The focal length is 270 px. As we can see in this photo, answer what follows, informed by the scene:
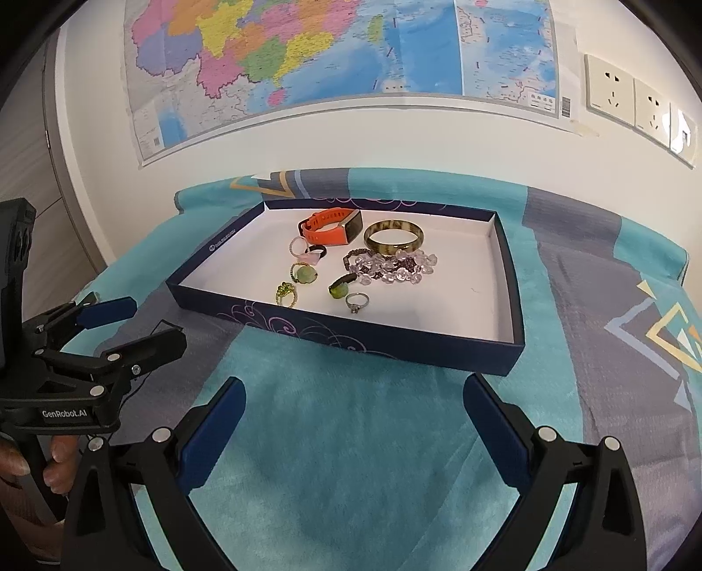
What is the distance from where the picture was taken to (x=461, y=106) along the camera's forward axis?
25.6cm

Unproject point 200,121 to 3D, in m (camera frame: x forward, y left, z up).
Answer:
(0.377, 0.303, 0.361)

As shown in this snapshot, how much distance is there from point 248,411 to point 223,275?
16.3 cm

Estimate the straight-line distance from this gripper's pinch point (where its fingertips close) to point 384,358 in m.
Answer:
0.04

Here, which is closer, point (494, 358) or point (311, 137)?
point (494, 358)

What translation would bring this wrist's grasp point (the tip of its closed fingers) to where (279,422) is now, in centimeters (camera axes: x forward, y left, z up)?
(1.4, 4.4, -3.3)

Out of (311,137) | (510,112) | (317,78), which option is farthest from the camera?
(311,137)

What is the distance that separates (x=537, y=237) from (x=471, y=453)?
0.838ft

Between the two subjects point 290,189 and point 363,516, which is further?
point 290,189

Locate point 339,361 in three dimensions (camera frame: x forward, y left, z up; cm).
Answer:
(17.2, 0.9, -3.8)

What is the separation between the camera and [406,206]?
0.924 ft

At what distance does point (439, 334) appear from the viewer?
0.458ft

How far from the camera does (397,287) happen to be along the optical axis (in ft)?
0.72

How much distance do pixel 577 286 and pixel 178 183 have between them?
0.76 meters

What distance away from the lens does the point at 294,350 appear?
0.597 feet

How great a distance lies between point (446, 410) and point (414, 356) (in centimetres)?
3.8

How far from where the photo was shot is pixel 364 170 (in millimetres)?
352

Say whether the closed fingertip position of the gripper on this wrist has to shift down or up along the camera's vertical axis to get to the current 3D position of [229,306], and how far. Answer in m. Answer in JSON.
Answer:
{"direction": "up", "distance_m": 0.034}

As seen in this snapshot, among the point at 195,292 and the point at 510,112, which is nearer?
the point at 195,292

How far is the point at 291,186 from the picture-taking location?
1.301 feet

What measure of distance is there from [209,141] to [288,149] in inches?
7.65

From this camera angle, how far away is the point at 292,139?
1.194ft

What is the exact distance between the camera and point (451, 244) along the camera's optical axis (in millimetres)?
258

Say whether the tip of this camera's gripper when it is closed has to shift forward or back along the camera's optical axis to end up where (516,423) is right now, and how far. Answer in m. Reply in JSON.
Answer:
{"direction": "back", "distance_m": 0.060}

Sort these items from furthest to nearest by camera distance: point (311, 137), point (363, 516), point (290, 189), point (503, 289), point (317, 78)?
point (290, 189) → point (311, 137) → point (317, 78) → point (503, 289) → point (363, 516)

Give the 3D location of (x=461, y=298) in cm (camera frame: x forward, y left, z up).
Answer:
(20.1, -8.6, 0.4)

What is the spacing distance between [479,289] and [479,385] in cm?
13.3
